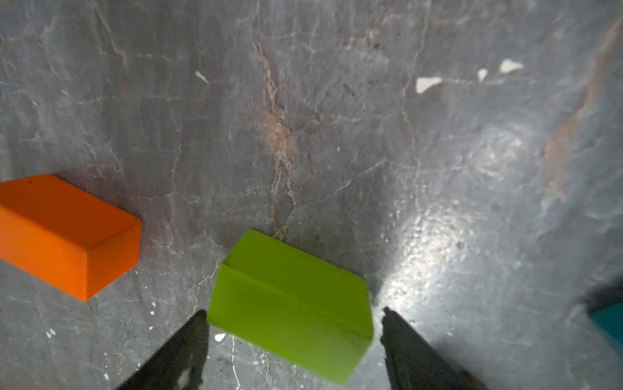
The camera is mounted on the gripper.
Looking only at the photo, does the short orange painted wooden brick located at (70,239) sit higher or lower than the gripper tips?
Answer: Higher
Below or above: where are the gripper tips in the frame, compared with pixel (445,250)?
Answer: Below
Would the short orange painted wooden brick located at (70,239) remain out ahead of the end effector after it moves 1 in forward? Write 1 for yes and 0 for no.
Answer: 0
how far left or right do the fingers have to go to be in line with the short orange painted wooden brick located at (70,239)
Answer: Left: 0.103 m
